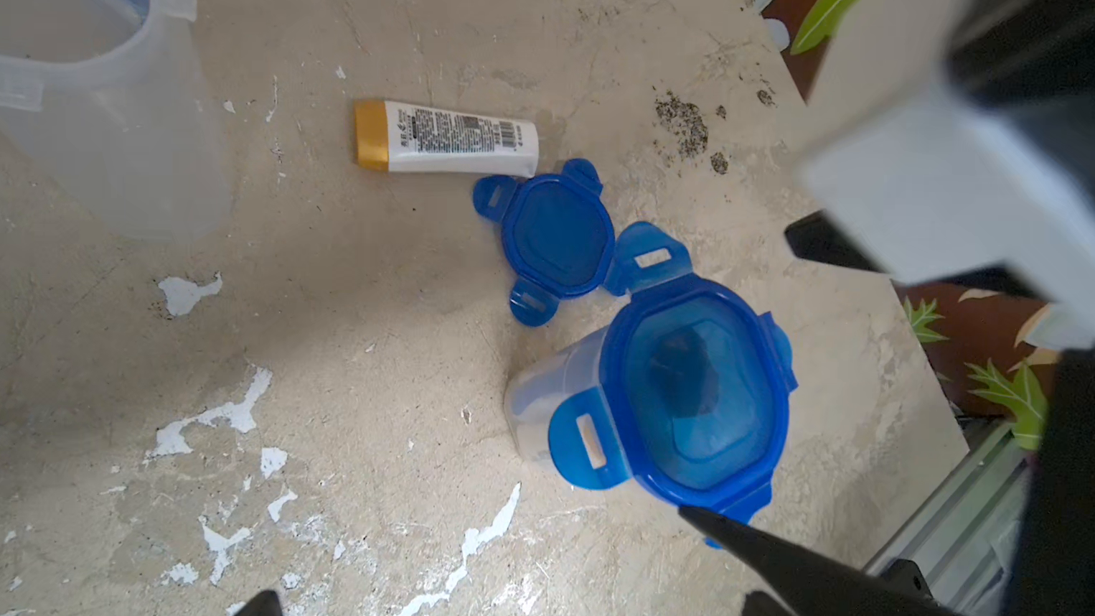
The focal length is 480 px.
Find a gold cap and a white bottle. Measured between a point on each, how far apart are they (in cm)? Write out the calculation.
Gold cap: pixel (369, 109), depth ≈ 29.5 cm
White bottle: pixel (408, 136), depth ≈ 29.8 cm
Difference in the image plane ≈ 2.7 cm
Depth difference = 29.8 − 29.5 = 0.3 cm
Total distance = √(difference in the image plane² + depth difference²) = √(2.7² + 0.3²) = 2.7 cm
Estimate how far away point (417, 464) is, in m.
0.289
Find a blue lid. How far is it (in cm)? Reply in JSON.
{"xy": [551, 217], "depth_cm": 34.3}
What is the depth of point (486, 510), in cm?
29.8
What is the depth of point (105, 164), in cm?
18.7
